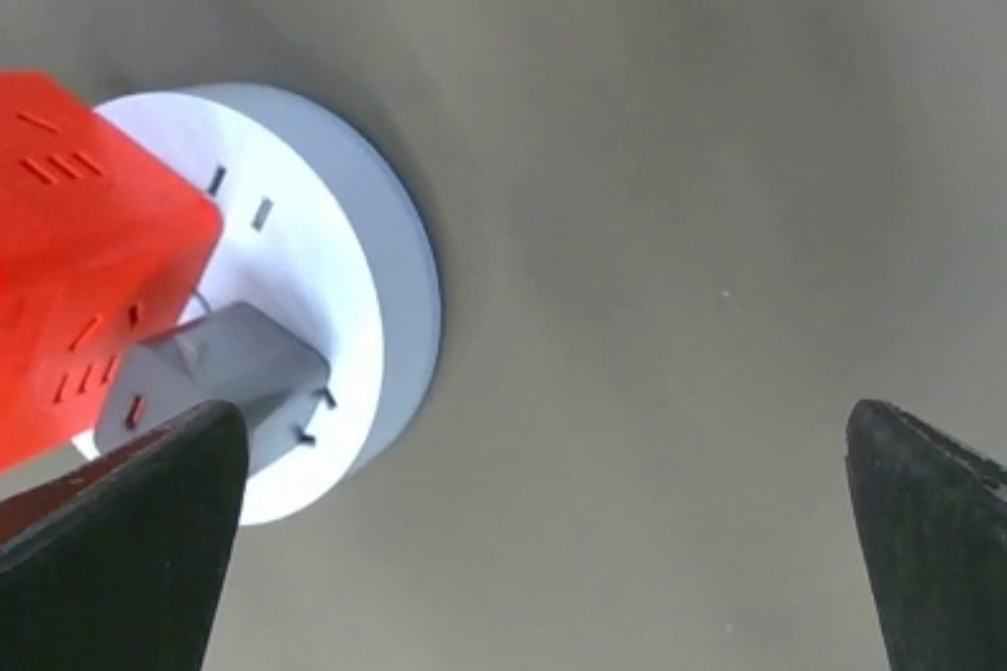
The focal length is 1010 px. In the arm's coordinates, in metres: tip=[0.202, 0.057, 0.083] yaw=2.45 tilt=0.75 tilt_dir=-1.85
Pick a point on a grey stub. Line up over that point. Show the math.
Grey stub: pixel (231, 354)
Spot straight below the gripper: (672, 312)
Error right in the image ≈ -0.077 m
Error up in the image ≈ -0.004 m
Image right, in the arm's axes = (cos(yaw), sin(yaw)) = (cos(2.45), sin(2.45)) = (-0.770, 0.638)
Image up, in the arm's axes = (-sin(yaw), cos(yaw)) = (-0.638, -0.770)
Move = error right * image right + error up * image up = -0.077 * (-0.770, 0.638) + (-0.004) * (-0.638, -0.770) = (0.062, -0.046) m
New position = tip + move = (0.202, 0.057) + (0.062, -0.046) = (0.264, 0.011) m
Distance to move = sqrt(0.062^2 + (-0.046)^2) = 0.077 m
Lined up before the move (within 0.02 m)? 0.077 >= 0.02, so no
